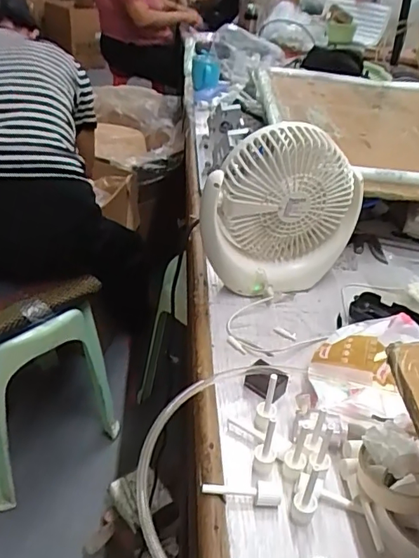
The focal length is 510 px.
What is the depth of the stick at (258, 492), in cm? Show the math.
Edge pixels: (201, 491), (281, 491)
Actual span ≈ 6.6 cm
Span in pixels = 281 − 201 = 80 px
Depth = focal length × actual span ÷ span in pixels = 510 × 6.6 ÷ 80 = 42.1 cm
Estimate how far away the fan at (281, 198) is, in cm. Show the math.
Edge pixels: (281, 121), (281, 293)
Actual span ≈ 21.5 cm
Span in pixels = 293 − 121 = 172 px
Depth = focal length × actual span ÷ span in pixels = 510 × 21.5 ÷ 172 = 63.8 cm
